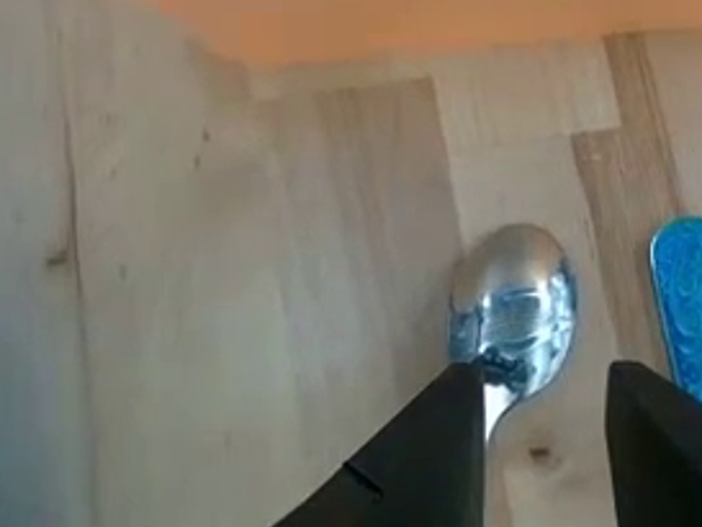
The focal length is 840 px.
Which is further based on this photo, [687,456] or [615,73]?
[615,73]

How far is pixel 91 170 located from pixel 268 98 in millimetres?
45

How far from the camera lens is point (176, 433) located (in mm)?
199

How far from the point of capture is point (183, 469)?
0.647 feet

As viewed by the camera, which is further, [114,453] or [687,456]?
[114,453]

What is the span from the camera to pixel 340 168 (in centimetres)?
20.4

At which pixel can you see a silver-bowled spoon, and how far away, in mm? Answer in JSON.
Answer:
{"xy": [515, 302], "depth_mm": 191}

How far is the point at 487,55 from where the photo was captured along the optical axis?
0.671 feet

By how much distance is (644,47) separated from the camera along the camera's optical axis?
201mm

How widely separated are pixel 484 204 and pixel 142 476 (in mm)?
100

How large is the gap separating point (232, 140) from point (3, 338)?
0.07 metres

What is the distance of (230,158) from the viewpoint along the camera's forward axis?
206 mm

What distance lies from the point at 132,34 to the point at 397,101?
0.07 metres

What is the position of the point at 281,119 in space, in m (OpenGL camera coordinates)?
(-0.016, 0.035, -0.207)

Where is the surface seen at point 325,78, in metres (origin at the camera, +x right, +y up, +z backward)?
(-0.006, 0.045, -0.207)

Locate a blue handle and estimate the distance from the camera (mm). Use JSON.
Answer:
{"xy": [693, 309], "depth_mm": 188}

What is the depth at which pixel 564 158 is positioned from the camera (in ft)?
0.65

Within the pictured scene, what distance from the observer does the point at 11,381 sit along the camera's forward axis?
0.668 ft
